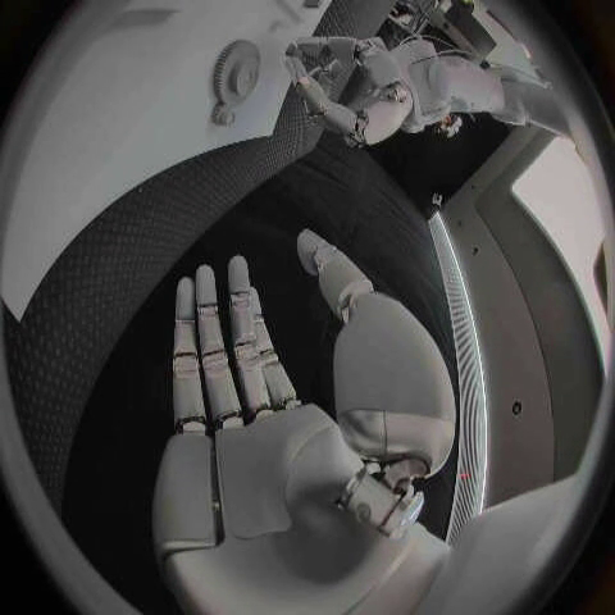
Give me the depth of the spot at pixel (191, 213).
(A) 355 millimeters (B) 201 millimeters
(B)
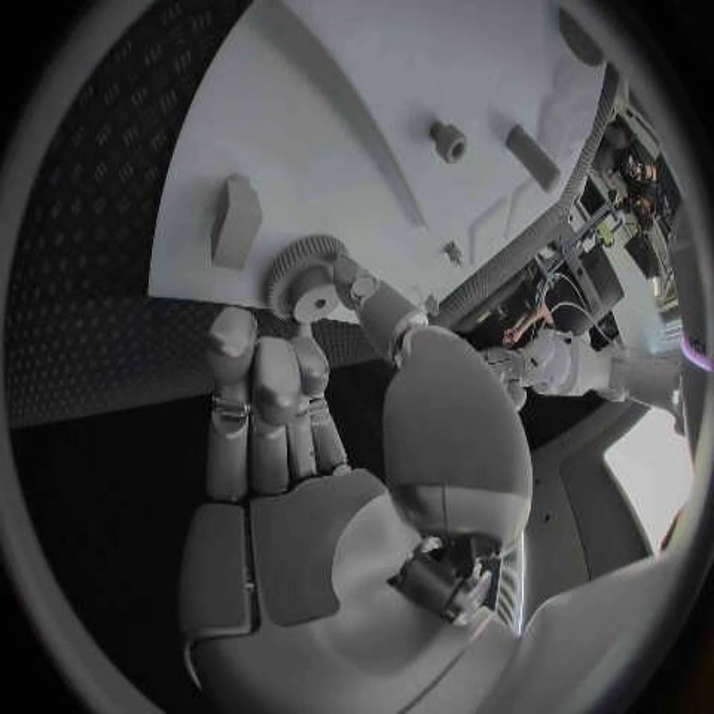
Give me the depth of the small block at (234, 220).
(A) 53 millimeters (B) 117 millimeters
(A)
